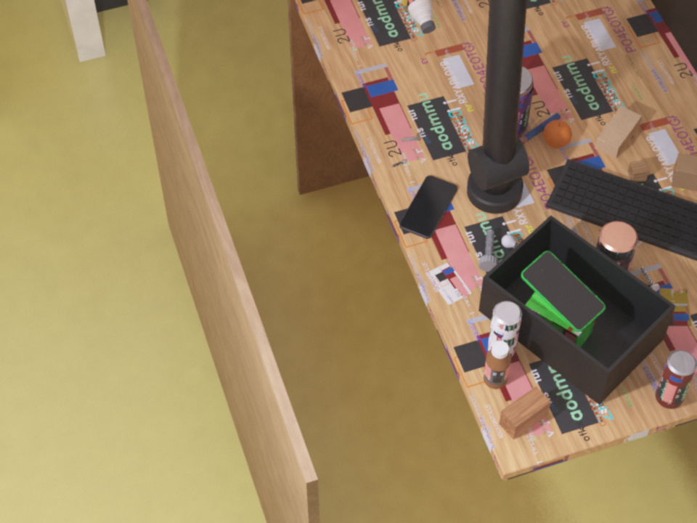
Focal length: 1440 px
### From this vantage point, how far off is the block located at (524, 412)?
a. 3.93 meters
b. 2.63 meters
b.

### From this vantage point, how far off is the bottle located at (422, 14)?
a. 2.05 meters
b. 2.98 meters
b.

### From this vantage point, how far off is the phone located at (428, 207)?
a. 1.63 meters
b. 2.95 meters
b.

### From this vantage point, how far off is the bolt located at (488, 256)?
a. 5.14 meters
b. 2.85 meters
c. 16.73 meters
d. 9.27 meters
b.

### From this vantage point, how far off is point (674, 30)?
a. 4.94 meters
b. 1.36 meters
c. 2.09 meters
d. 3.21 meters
d.

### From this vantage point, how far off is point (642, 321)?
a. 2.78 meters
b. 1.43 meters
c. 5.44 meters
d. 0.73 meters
a.

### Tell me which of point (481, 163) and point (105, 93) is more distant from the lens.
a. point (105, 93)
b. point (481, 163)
a.

